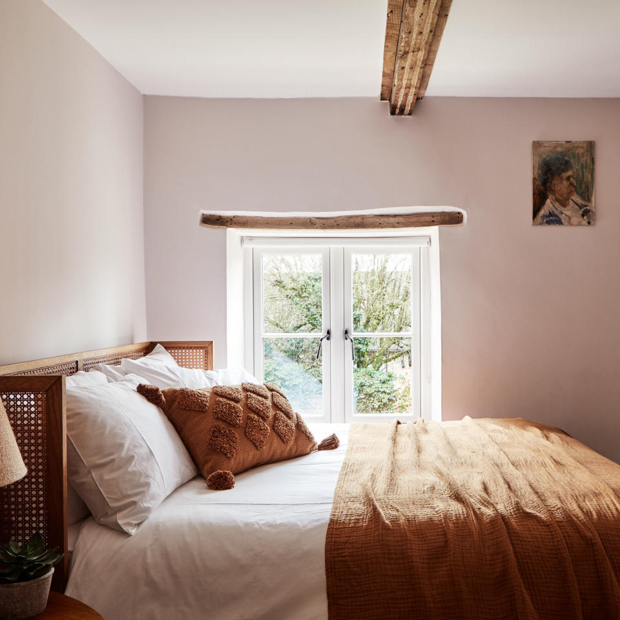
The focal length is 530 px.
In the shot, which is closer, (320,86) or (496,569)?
(496,569)

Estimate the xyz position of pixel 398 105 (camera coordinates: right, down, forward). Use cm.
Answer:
(50, -116, 302)

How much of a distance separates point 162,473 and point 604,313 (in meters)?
2.67

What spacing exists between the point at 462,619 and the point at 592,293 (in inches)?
92.7

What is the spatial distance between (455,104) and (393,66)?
640 millimetres

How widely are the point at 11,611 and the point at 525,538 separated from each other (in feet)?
4.15

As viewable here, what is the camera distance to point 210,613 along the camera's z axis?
4.58 feet

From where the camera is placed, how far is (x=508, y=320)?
313 centimetres

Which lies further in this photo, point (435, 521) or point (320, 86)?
point (320, 86)

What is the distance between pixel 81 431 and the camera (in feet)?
5.22

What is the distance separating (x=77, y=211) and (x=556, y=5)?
7.29 ft

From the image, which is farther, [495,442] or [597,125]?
[597,125]

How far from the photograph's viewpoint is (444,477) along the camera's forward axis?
1842 mm

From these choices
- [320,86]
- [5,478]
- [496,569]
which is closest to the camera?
[5,478]

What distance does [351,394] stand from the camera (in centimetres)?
362

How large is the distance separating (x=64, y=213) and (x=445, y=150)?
6.89 feet

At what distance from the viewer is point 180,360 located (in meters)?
2.99

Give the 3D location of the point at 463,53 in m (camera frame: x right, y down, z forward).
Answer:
(0.75, -1.26, 2.62)

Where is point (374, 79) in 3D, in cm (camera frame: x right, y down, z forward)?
(35, -127, 293)

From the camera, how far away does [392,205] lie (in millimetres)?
3141

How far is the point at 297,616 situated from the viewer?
53.7 inches

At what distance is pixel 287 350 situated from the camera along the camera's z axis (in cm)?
363

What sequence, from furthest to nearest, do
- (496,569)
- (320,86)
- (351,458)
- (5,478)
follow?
(320,86) > (351,458) > (496,569) > (5,478)
